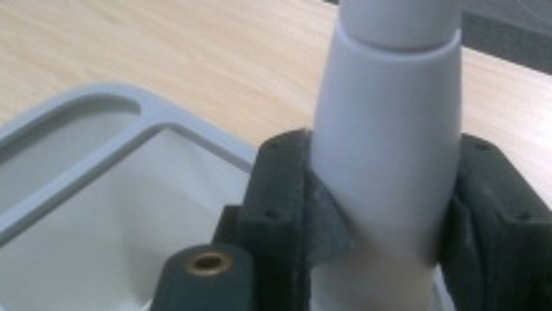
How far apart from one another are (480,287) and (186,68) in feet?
1.111

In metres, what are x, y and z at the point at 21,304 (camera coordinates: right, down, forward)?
(-0.067, 0.040, 0.153)

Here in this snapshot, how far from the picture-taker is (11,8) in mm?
480

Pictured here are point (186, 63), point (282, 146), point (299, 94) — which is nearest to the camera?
point (282, 146)

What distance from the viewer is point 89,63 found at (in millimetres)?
408

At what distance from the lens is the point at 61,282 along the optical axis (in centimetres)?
17.3

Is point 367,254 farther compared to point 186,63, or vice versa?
point 186,63

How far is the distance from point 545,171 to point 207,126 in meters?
0.206

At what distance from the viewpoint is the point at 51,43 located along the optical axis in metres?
0.434

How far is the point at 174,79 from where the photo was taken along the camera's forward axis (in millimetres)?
386

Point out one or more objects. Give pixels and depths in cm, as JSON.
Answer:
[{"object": "white handle", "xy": [392, 89], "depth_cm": 7.8}]

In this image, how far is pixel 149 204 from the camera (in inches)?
8.03

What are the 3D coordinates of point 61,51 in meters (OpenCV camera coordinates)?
(-0.161, -0.079, 0.425)

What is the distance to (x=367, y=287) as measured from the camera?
91 millimetres

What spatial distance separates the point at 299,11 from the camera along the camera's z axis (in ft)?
1.430

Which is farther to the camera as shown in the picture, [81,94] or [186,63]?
[186,63]

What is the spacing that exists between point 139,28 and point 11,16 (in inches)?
4.69
